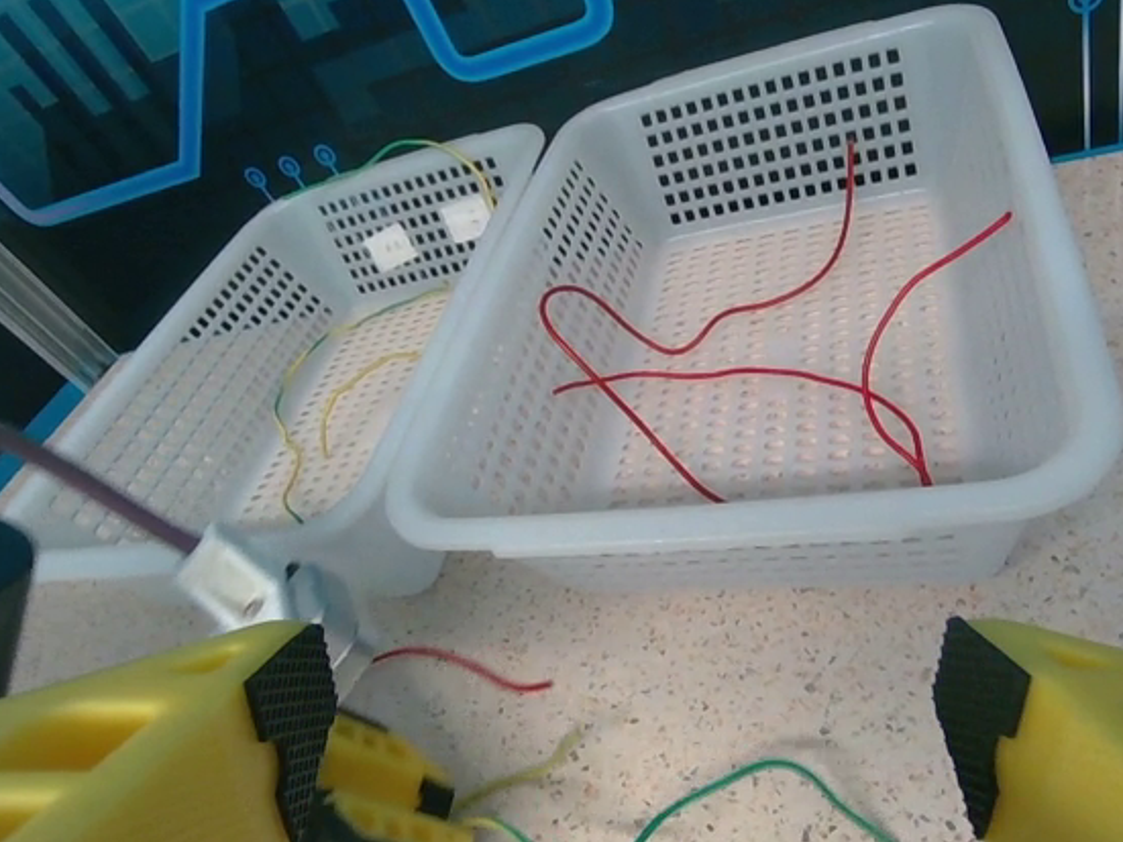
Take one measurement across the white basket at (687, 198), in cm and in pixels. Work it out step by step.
True size ~ 27.1 cm
Opposite edges: (400, 449), (1078, 255)
Apparent size = sqrt((1078 - 400)**2 + (449 - 255)**2) = 705 px
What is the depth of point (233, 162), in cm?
63.5
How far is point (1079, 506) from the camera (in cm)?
32.2
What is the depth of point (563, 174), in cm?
49.1
